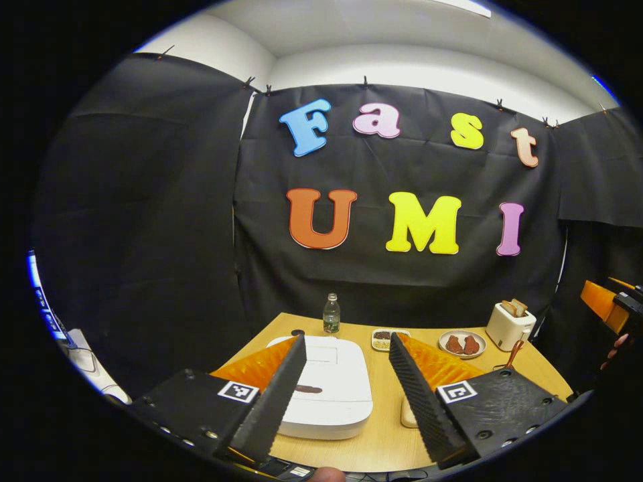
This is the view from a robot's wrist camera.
Q1. Need to know how much deeper the spot at pixel <204, 111> is than the plate @ <461, 344>. Answer in cm.
A1. 11.9

Q2. How far away from the viewer does the toaster @ <510, 323> sit? Answer in cm.
A2. 43.9

Q3. Which is at a greater distance from the camera, the spot at pixel <259, 274> or the bottle @ <330, 314>?
A3. spot at pixel <259, 274>

Q4. Does the spot at pixel <329, 189> lie farther from the camera than the spot at pixel <412, 363>?
A4. yes

